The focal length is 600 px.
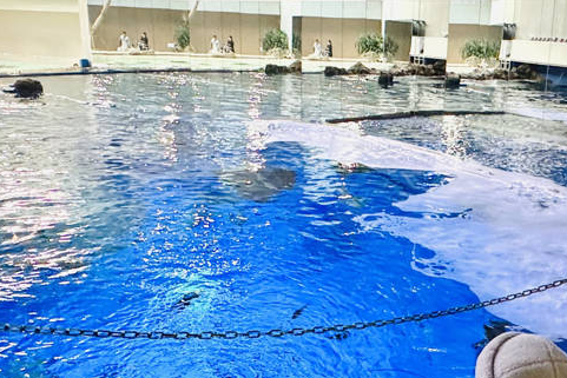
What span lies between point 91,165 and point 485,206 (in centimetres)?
617

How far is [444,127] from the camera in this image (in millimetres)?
12690

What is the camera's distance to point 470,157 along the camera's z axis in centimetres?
991

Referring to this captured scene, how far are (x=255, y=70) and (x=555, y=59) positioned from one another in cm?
1222

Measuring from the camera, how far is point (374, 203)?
26.0 feet

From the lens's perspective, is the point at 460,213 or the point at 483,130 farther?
the point at 483,130

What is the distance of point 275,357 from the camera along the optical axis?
4600 mm

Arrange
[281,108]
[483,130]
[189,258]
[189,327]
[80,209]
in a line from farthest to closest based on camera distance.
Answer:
[281,108]
[483,130]
[80,209]
[189,258]
[189,327]

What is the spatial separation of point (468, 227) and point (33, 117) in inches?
422

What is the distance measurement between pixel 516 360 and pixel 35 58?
100ft

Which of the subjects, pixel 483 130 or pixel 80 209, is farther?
pixel 483 130

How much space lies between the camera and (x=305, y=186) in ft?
28.9

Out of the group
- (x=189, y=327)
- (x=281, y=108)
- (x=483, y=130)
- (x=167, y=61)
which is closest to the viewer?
(x=189, y=327)

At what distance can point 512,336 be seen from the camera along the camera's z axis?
46.4 inches

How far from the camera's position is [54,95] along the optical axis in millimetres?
17615

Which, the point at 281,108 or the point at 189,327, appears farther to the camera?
the point at 281,108

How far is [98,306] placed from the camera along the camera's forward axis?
5.70 metres

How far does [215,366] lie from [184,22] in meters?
20.4

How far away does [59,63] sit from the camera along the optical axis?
27.7 meters

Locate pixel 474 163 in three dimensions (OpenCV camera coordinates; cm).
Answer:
(314, -44, 950)

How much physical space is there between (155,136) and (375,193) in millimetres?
5587

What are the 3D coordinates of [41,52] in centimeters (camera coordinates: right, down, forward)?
(-964, -576, 2911)

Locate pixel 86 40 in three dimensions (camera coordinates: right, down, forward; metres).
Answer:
(-7.19, -5.76, 26.31)
